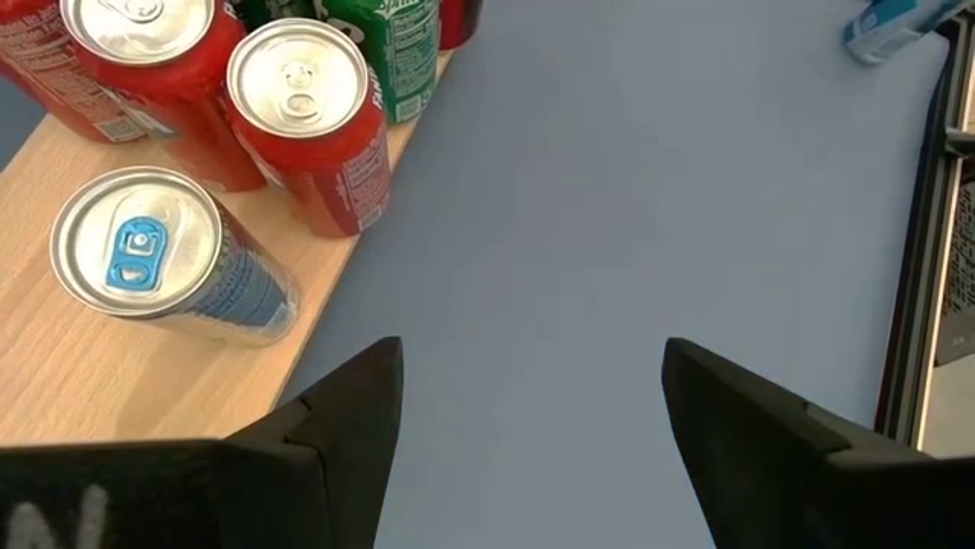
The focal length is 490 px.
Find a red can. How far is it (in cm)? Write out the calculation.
Location: (302, 84)
Opposite edges: (264, 164), (376, 80)
Span in pixels = √((376 − 264)² + (164 − 80)²) = 140 px
True span ≈ 5.8 cm
Distance from the camera = focal length × true span ÷ span in pixels = 490 × 5.8 ÷ 140 = 20.3 cm
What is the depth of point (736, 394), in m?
0.078
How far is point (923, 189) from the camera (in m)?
0.452
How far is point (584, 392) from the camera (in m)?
0.360
